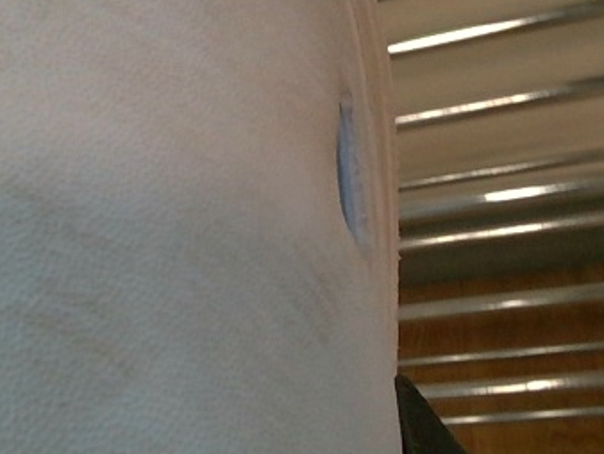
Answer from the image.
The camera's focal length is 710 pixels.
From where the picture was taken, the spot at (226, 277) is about 0.063 m away.
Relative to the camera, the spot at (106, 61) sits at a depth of 0.065 m.
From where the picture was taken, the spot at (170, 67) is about 0.067 m away.
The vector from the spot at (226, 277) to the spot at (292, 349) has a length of 0.010 m.
